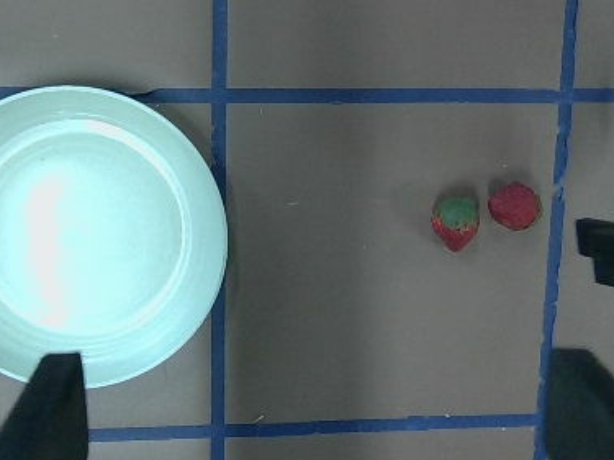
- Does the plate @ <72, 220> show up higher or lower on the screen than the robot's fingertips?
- Higher
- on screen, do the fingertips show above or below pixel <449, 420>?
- Above
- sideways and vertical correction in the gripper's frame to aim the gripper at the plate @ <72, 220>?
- 14.1 cm left, 5.8 cm down
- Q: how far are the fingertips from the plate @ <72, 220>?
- About 37.0 cm
